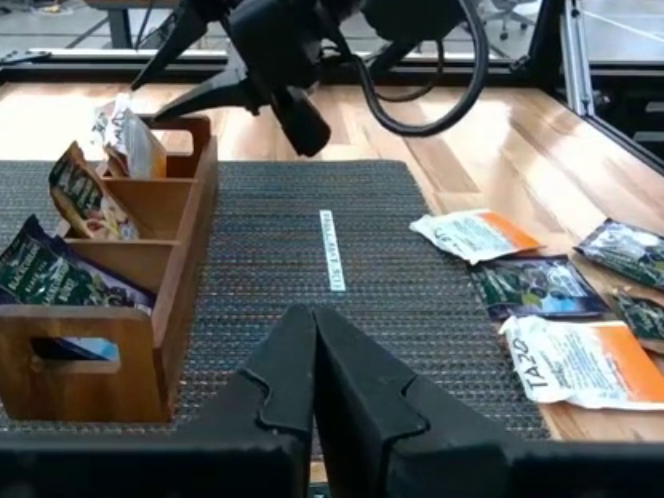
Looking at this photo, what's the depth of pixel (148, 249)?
278 millimeters
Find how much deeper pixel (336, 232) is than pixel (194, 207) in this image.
76 millimeters
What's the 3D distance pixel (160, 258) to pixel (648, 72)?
776 millimeters
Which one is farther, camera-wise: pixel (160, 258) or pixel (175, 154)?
pixel (175, 154)
